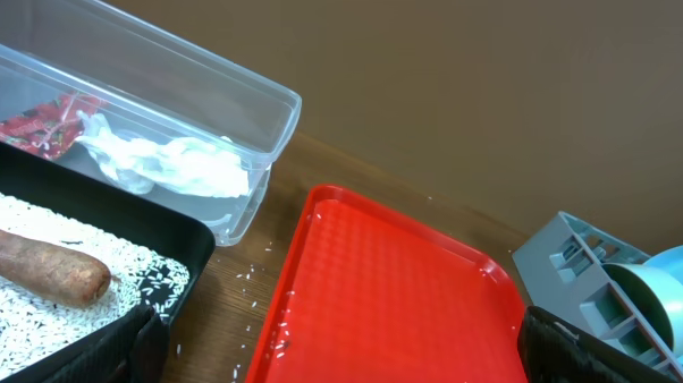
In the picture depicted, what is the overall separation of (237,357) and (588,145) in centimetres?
61.7

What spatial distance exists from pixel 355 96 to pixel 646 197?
0.540 meters

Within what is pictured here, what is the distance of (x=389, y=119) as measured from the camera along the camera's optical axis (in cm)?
59.6

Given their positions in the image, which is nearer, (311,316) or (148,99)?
(311,316)

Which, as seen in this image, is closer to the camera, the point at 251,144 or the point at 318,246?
the point at 318,246

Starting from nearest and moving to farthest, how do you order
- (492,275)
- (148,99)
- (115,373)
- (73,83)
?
(115,373) < (73,83) < (148,99) < (492,275)

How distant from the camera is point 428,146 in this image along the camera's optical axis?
61.5cm

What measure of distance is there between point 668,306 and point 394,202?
1.085ft

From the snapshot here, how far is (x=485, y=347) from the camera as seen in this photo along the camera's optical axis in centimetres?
37.8

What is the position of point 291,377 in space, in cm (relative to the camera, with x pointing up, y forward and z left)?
(-13.3, 26.0, 3.6)

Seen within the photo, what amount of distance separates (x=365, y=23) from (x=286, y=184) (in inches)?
10.32

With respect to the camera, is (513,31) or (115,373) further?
(513,31)

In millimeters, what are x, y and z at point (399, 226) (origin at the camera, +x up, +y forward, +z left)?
(-47, 494, -78)

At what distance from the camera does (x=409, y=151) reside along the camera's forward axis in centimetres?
62.1

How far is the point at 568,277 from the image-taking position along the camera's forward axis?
1.552 ft

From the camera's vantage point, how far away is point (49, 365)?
6.3 centimetres

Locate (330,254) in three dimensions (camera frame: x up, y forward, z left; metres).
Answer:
(-0.067, 0.389, 0.011)

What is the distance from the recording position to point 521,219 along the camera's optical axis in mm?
674

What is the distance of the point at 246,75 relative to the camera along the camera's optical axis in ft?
1.373

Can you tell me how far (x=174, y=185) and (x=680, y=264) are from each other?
670mm

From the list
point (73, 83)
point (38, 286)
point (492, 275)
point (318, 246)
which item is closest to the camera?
point (38, 286)

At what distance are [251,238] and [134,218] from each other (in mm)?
107

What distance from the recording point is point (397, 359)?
1.034ft
